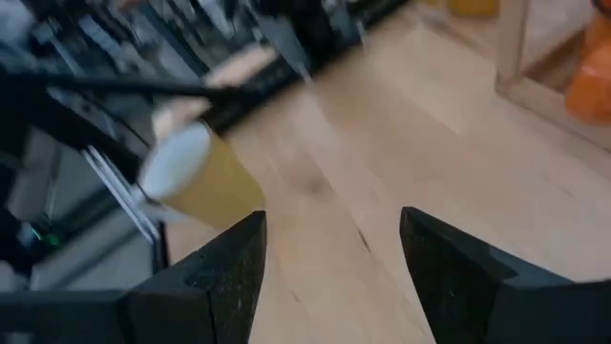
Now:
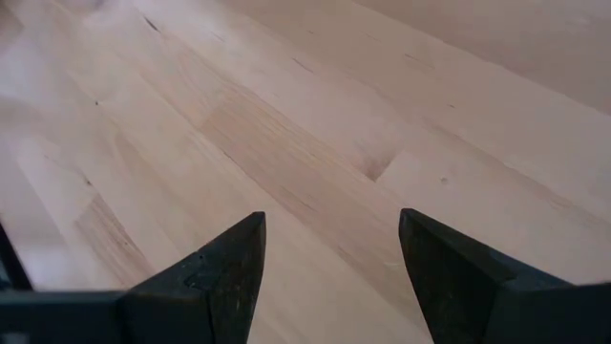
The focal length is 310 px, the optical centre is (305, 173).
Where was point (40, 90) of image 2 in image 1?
hidden
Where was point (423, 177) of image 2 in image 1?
out of view
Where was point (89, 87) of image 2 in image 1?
[289, 273]
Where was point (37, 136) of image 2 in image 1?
hidden
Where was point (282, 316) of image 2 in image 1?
out of view
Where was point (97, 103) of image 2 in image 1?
[295, 297]
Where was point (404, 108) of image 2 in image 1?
out of view
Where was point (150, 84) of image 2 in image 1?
[352, 310]
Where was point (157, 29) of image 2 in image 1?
[367, 250]
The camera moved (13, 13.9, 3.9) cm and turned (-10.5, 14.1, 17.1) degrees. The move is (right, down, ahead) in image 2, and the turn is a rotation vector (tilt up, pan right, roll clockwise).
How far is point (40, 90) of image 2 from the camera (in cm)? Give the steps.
Match in image 1: hidden, so can't triangulate
Depth by eye ≈ 31.5 cm
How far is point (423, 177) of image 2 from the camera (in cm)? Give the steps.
Match in image 1: out of view, so can't triangulate
Depth by eye ≈ 17.1 cm
